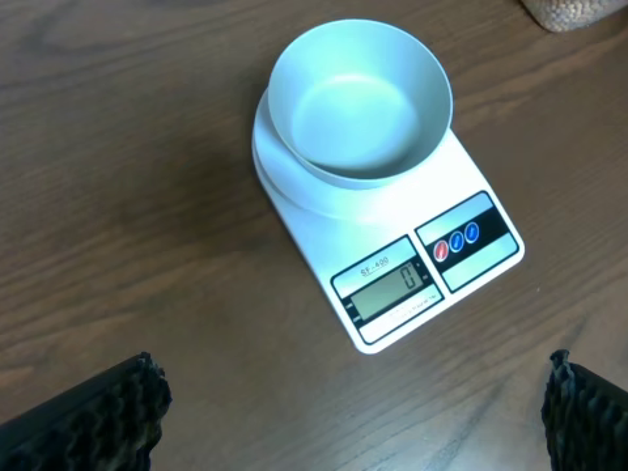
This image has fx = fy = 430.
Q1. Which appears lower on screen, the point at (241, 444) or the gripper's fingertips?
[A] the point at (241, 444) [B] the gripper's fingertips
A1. A

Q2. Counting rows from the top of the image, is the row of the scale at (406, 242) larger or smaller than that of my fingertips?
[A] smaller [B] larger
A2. A

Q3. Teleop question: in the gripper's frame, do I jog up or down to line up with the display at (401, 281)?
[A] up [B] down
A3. B

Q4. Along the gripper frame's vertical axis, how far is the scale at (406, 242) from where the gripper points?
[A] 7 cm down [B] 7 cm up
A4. A

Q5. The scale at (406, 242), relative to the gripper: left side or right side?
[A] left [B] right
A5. B

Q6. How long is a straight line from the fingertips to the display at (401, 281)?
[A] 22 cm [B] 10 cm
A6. A

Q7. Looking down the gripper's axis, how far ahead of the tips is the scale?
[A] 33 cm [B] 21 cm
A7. B

